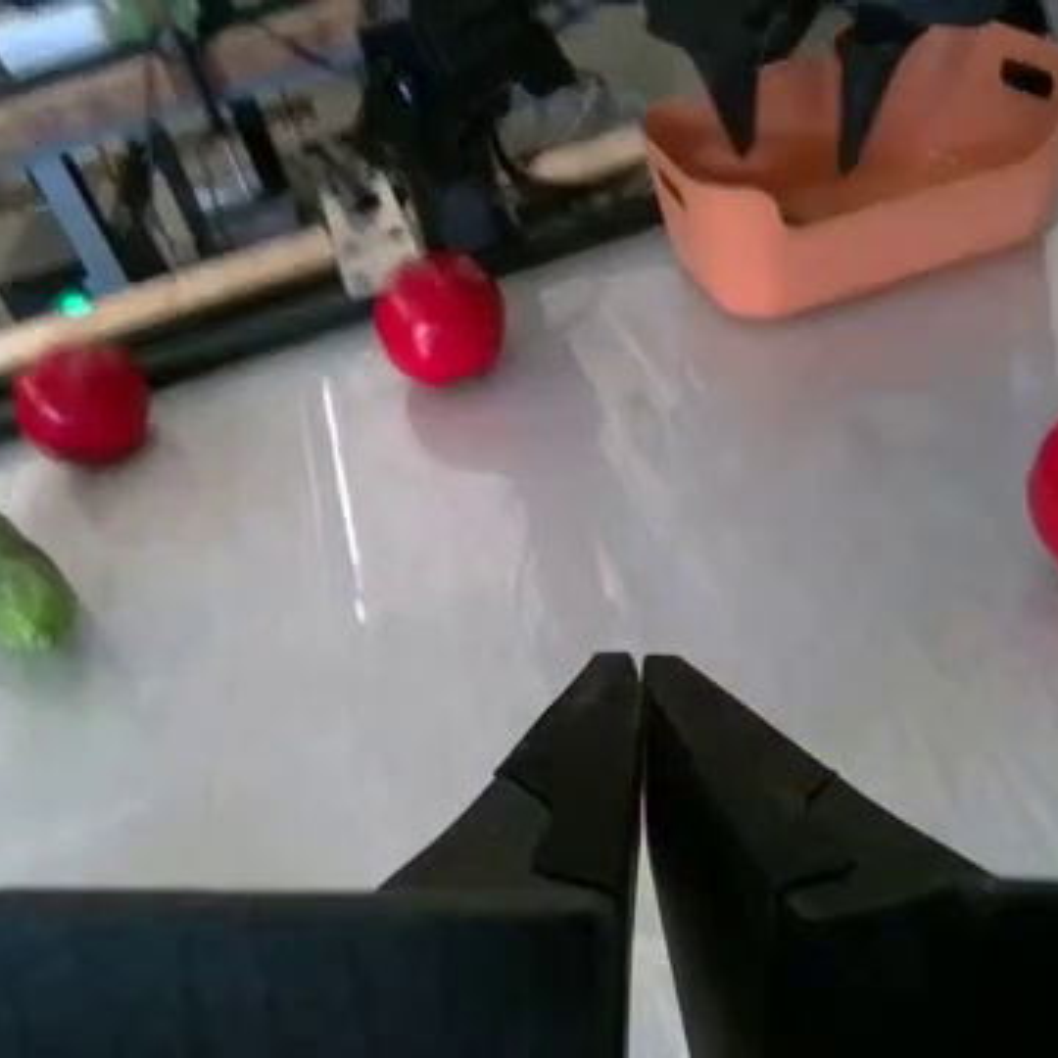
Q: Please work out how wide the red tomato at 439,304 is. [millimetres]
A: Around 62 millimetres
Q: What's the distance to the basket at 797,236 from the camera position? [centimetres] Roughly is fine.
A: Around 43 centimetres
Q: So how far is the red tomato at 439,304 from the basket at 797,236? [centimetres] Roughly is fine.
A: Around 17 centimetres
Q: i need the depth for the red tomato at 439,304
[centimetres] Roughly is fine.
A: Around 47 centimetres
